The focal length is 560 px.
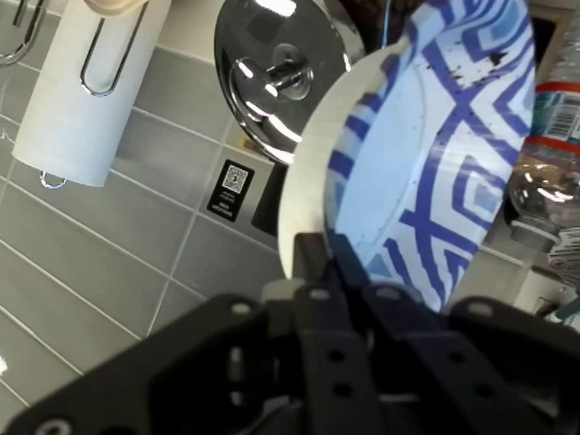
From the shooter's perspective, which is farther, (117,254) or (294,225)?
(117,254)

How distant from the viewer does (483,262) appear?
1.890 feet

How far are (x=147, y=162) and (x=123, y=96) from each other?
0.104 metres

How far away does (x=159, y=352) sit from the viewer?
0.102m

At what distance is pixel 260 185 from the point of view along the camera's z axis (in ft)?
2.303

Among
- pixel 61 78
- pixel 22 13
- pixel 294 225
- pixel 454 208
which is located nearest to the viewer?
pixel 294 225

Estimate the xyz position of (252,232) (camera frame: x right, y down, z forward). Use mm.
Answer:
(-48, 19, 703)

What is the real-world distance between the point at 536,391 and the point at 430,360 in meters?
0.032

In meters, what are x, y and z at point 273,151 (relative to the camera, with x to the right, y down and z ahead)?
(-0.012, -0.045, 0.384)

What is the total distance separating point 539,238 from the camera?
0.369m

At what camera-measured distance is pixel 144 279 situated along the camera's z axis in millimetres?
772

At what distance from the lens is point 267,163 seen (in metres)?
0.702

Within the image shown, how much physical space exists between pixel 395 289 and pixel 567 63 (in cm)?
27.7

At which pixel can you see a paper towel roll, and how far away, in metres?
(91, 100), 0.704 metres

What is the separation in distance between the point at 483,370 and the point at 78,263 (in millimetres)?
817

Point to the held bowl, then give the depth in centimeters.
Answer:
(430,169), 22.9 centimeters

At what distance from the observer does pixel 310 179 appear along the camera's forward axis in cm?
17.1

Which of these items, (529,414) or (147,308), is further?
(147,308)

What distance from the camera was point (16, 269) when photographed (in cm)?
89.0
